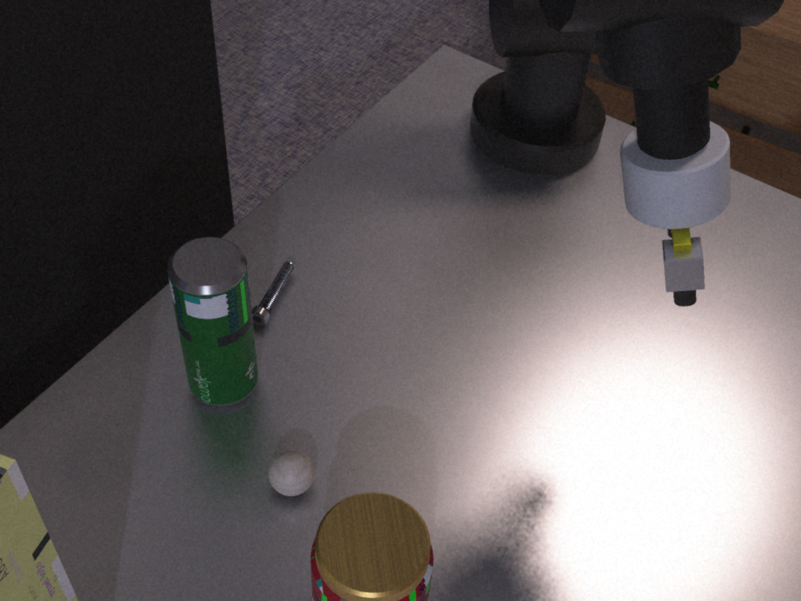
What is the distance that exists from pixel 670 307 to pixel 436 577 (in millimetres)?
320

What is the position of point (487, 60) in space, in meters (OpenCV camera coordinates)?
(0.194, -0.532, 2.243)

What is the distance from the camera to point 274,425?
0.754m

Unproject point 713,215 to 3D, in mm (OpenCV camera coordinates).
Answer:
(182, -49, 587)

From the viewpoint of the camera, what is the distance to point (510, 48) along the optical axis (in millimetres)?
857

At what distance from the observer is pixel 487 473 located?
735 mm

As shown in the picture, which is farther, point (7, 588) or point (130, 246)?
point (130, 246)

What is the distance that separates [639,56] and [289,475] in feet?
1.184

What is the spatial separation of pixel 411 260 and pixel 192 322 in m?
0.243

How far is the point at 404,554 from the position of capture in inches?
23.03

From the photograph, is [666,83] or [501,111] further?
[501,111]

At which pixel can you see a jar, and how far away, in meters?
[371, 552], 0.585 meters

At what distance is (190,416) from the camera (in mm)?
755

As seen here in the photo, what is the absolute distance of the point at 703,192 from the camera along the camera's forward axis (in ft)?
1.883

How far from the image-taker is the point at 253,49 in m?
2.229

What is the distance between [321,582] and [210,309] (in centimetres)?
19.7

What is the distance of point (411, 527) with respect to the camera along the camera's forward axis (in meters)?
0.596

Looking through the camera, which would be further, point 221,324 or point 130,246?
point 130,246

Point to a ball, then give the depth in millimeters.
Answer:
(291, 473), 693 millimeters
